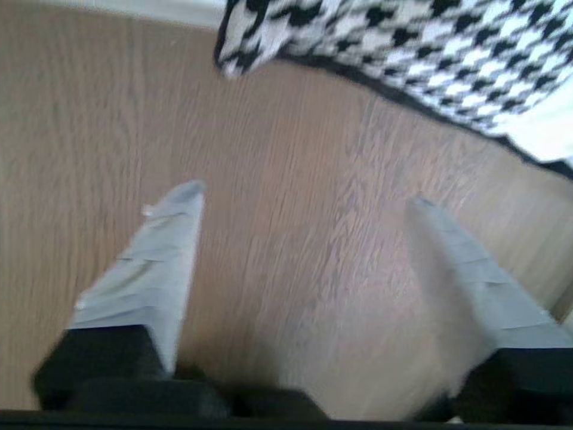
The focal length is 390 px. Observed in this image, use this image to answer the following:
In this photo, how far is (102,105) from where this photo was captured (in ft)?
0.954

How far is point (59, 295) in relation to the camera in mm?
345

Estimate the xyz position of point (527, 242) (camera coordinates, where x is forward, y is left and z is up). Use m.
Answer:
(1.113, -0.683, -0.077)

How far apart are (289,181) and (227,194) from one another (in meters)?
0.083

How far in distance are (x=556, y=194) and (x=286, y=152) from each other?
3.265ft

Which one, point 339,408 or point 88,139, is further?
point 339,408

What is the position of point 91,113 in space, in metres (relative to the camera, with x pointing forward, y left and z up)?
(0.288, 0.148, 0.078)

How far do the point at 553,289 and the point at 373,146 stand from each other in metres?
1.448

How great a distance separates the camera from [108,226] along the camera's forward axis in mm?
343

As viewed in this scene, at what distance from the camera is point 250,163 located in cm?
40.8

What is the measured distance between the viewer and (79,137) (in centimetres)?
29.1

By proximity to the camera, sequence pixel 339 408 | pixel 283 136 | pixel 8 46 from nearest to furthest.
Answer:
pixel 8 46
pixel 283 136
pixel 339 408

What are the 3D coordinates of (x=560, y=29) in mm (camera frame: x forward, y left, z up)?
(235, -163, 110)

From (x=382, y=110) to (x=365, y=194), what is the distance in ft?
0.407

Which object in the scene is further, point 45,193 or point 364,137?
point 364,137

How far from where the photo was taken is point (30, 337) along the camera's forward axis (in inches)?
13.61

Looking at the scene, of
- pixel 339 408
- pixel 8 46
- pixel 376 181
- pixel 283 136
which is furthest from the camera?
pixel 339 408

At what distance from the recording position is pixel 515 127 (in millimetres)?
298

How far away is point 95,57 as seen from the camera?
0.892ft

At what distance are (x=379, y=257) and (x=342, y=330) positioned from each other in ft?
0.551

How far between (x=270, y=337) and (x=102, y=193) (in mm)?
370

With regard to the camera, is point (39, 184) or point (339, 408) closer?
point (39, 184)

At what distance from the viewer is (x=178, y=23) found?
0.971 feet
